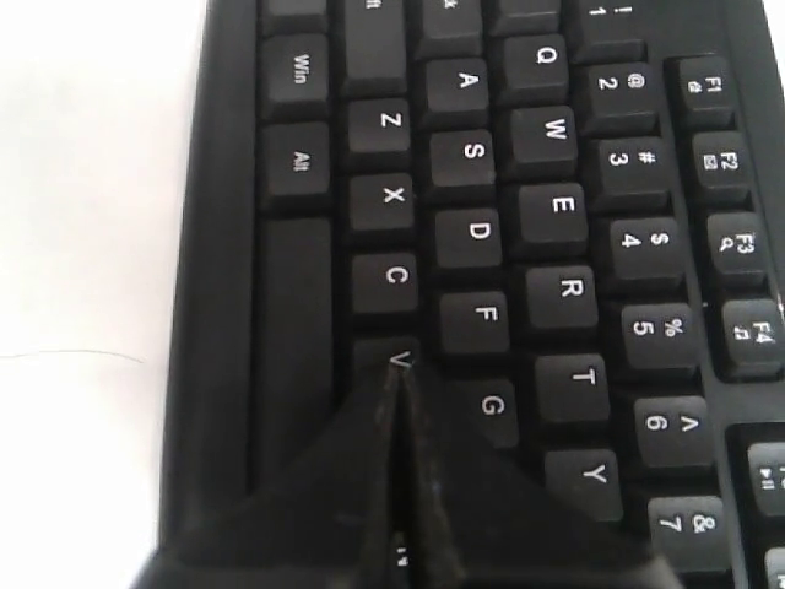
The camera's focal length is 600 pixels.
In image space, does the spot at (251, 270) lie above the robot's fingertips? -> yes
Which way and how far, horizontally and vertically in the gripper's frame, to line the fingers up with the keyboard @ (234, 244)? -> left: 0.038 metres and up: 0.030 metres
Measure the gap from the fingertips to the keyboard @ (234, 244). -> approx. 0.060 metres
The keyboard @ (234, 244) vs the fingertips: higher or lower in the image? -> higher
